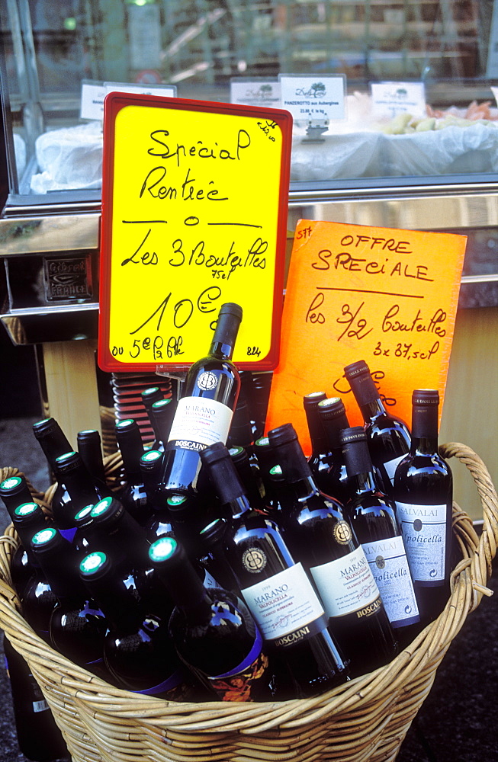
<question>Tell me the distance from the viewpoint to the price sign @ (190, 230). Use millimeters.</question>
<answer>1012</answer>
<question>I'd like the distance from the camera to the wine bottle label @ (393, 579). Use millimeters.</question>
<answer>902</answer>
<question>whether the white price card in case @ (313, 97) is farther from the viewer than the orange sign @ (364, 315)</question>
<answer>Yes.</answer>
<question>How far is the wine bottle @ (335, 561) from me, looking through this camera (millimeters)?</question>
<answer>842</answer>
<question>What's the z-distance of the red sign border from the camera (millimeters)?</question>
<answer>988</answer>
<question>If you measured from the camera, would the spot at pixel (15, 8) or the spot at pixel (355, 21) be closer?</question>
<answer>spot at pixel (15, 8)</answer>
